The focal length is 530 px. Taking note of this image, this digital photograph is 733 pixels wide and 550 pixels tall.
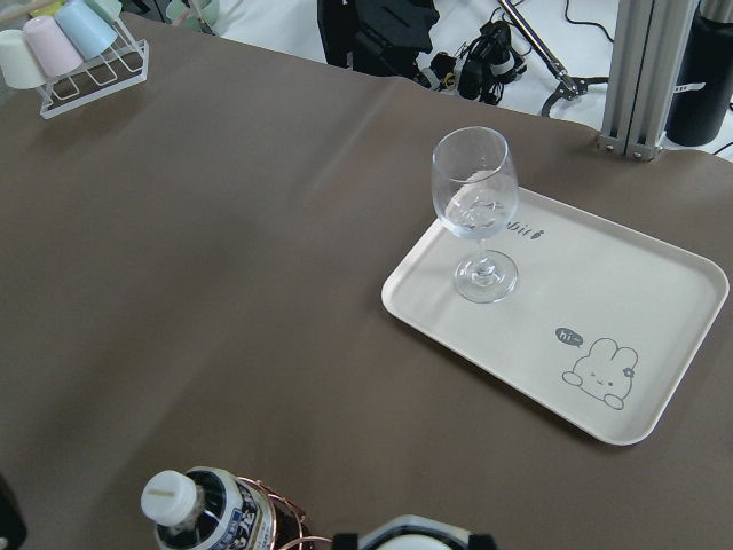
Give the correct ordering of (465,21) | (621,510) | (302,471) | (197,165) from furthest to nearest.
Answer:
(465,21) → (197,165) → (302,471) → (621,510)

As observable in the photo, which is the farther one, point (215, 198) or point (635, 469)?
point (215, 198)

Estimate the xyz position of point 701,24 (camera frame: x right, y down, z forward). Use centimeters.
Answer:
(39.3, -29.3, 62.1)

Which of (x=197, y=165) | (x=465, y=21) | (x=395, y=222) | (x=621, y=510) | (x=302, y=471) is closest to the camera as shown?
(x=621, y=510)

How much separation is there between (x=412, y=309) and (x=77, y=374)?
443 mm

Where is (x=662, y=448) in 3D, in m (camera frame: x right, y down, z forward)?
(0.259, 0.154, 0.464)

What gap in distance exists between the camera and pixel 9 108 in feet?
3.689

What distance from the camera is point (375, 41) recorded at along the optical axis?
33.97 inches

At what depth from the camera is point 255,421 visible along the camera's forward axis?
581 mm

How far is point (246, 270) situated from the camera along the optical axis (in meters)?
0.701

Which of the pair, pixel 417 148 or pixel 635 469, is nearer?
pixel 635 469

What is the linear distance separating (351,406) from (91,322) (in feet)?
1.323

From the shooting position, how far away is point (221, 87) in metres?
0.951

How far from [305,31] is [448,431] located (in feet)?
3.179

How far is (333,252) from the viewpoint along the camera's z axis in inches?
26.72

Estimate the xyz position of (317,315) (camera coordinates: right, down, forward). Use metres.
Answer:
(-0.060, 0.051, 0.634)

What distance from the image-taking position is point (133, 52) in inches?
42.91

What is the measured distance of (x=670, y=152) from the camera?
0.622 m

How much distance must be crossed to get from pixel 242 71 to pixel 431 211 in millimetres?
510

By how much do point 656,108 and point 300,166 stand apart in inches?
18.21

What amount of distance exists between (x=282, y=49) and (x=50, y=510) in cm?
95.4

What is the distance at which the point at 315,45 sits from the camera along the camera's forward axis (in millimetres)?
1128

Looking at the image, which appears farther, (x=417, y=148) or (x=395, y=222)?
(x=417, y=148)
